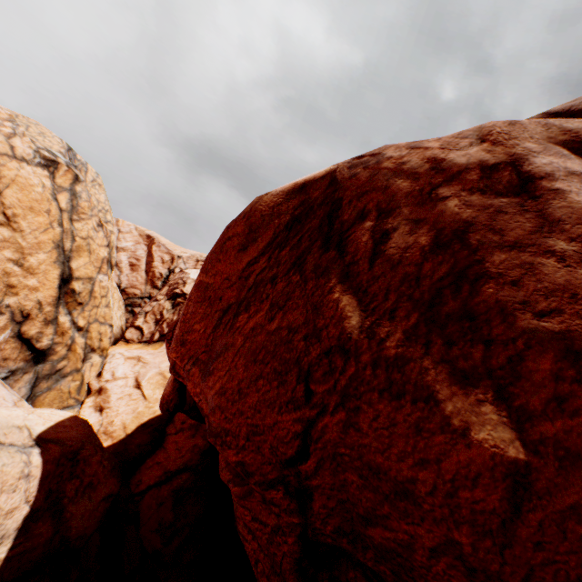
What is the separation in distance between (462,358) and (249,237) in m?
4.68

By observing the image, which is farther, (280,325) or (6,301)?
(6,301)

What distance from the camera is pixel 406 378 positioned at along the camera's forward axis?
3867 mm

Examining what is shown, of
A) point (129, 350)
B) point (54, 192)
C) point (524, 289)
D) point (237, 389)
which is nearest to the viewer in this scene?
point (524, 289)

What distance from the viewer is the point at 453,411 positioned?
342 cm

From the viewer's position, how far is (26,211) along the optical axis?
17.3 m

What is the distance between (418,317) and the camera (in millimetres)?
4164

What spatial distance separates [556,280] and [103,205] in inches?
1236

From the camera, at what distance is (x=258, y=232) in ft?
21.4

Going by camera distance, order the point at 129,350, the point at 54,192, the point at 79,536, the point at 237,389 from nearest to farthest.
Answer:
the point at 237,389 → the point at 79,536 → the point at 54,192 → the point at 129,350

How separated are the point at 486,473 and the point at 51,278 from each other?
24161mm

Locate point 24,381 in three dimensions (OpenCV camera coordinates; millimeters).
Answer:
(-16782, 5689, 18297)

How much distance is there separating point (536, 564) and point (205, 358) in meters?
6.48

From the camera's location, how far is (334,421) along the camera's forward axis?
14.5 feet

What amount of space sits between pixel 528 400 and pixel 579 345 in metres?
0.82

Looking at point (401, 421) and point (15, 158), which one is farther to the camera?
point (15, 158)

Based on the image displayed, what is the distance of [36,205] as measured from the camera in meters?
17.9

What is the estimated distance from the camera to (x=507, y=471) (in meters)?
3.12

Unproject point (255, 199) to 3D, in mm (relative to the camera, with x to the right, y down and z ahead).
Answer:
(-799, -2087, 6645)

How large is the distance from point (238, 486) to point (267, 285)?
15.0ft

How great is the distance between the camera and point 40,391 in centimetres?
1948

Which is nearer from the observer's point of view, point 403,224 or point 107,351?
point 403,224

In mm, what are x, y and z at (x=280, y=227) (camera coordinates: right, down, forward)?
(-230, -1389, 6395)
